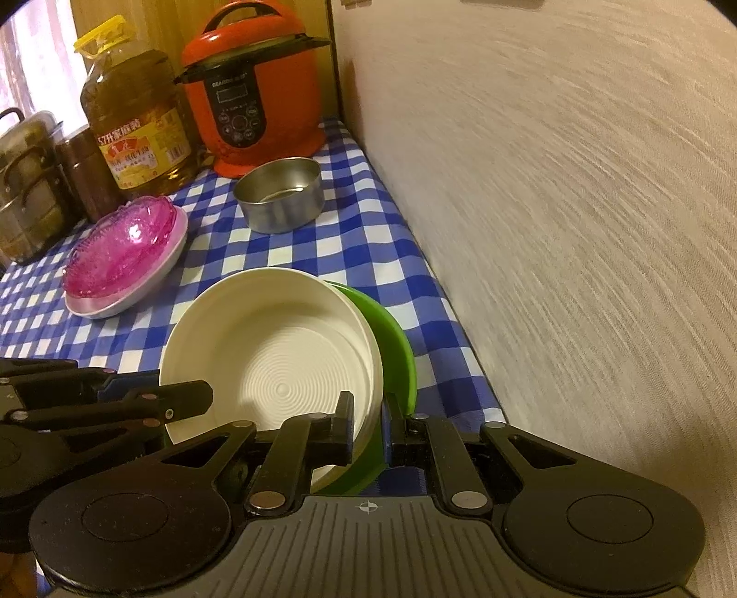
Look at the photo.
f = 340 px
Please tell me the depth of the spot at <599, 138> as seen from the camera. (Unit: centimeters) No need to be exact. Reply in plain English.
From where the picture was taken, the spot at <599, 138> is about 9 cm away.
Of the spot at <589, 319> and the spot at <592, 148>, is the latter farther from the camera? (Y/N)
N
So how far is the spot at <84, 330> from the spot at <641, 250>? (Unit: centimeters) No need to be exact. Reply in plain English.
Straight-line distance, the spot at <84, 330> to the spot at <641, 250>: 52 cm.
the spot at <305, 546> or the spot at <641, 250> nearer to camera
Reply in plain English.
Measured from the camera, the closer of the spot at <305, 546> and the spot at <641, 250> is the spot at <305, 546>.
